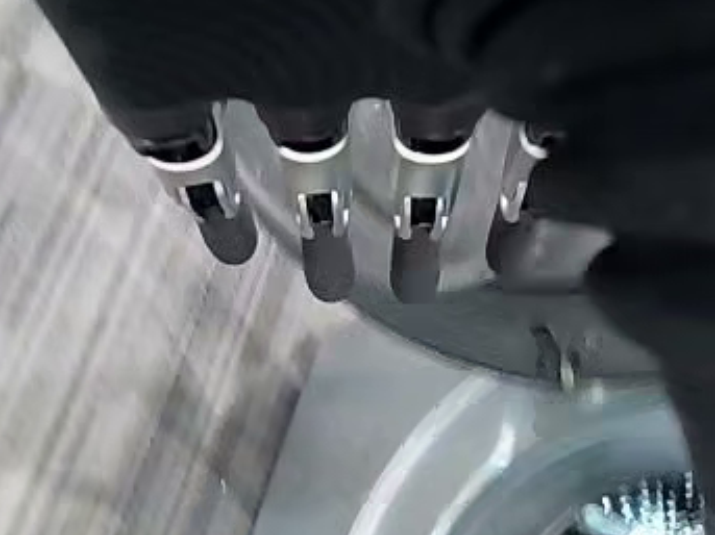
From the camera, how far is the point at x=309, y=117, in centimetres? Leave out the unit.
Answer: 12.1
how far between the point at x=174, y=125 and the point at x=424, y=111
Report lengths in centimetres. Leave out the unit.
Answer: 4.1
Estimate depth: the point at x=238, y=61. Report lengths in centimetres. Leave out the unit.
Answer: 8.7
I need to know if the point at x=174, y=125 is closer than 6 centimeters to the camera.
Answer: no
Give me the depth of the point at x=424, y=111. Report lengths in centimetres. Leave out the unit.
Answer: 11.6
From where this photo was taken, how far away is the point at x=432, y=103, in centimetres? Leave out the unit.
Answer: 10.1
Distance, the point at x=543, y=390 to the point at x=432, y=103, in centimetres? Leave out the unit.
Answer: 29.8
